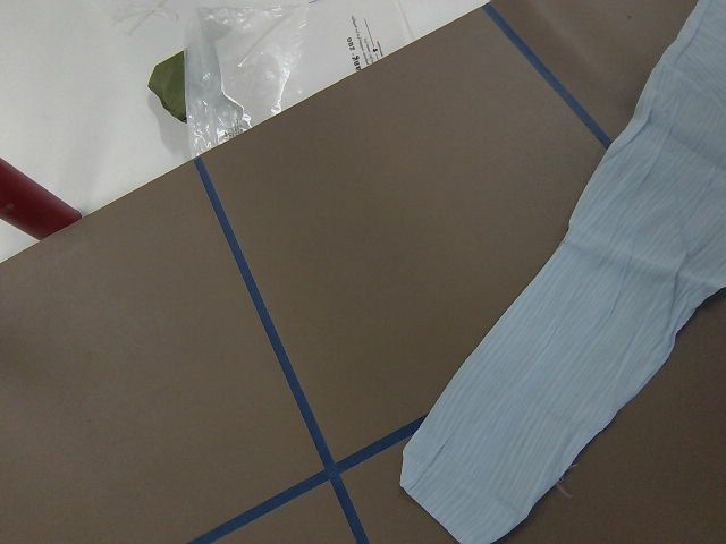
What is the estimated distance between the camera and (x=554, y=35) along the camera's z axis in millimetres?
612

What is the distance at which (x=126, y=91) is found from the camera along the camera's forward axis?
2.770 feet

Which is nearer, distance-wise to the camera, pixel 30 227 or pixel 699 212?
pixel 699 212

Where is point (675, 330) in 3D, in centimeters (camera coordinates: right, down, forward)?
(28.1, 5.0, 47.5)

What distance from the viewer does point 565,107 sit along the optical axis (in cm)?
57.6

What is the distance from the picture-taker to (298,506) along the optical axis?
480mm

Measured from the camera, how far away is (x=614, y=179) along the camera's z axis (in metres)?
0.534

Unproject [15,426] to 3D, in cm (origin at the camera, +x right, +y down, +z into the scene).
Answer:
(-37.0, 16.1, 55.8)

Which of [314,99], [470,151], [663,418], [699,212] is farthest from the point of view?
[314,99]

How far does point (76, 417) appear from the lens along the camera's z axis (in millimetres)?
550

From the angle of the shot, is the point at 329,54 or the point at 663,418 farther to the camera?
the point at 329,54

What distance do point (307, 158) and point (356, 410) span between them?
0.295 meters

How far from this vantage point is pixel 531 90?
0.592 metres

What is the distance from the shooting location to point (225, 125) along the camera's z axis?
74.1 centimetres

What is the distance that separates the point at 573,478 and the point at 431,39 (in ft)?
1.675

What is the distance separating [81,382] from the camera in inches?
22.18

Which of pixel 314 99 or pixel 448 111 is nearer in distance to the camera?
pixel 448 111

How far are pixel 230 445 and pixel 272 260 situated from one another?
19.5 cm

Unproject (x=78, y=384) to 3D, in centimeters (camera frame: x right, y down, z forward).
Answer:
(-30.4, 11.7, 56.3)

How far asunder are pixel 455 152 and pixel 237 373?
33.1 centimetres

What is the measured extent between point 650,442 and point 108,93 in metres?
0.885

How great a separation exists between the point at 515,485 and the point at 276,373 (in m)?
0.245

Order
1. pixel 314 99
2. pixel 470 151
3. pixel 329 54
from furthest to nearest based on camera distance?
pixel 329 54, pixel 314 99, pixel 470 151
